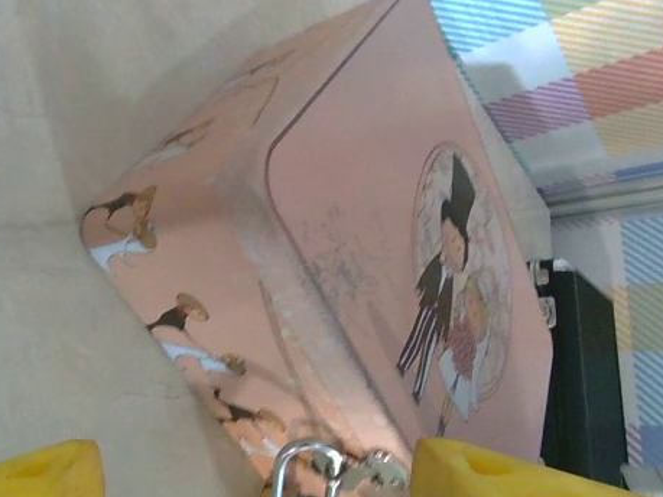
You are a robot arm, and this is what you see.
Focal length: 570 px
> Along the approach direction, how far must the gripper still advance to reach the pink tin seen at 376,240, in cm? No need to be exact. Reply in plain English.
For the fingertips to be even with the pink tin seen at 376,240, the arm must advance 11 centimetres.
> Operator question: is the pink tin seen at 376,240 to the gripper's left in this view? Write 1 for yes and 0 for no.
0
